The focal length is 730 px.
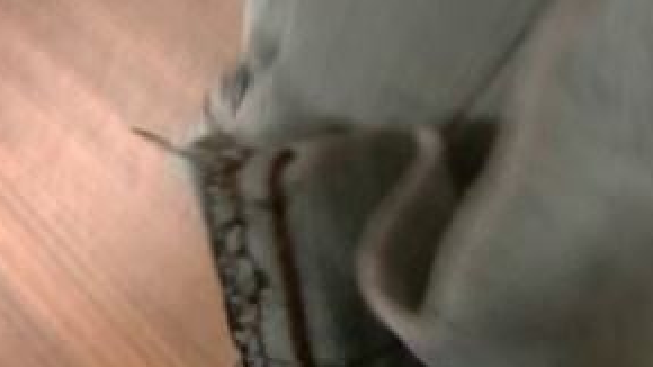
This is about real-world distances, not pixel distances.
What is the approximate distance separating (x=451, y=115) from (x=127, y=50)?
9.1 centimetres

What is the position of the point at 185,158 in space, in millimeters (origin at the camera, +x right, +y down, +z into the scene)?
(-34, -6, 181)

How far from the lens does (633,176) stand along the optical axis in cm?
11.9

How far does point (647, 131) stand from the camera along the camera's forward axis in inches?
4.65

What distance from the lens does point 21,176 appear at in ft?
0.673

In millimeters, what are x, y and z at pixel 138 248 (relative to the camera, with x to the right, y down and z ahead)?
(-48, 17, 192)

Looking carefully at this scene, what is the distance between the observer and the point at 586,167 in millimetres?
119

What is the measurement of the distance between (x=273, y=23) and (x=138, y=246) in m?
0.071

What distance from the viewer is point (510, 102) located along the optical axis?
0.405ft

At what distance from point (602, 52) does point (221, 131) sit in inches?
3.62

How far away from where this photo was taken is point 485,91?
0.415ft

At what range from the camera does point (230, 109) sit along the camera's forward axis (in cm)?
17.3

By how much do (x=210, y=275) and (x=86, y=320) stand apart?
0.044 meters

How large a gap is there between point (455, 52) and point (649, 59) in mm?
33

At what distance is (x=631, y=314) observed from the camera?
0.122m

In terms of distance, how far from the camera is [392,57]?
5.39 inches

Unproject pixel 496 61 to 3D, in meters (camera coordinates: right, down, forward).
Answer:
(0.030, -0.021, 0.126)
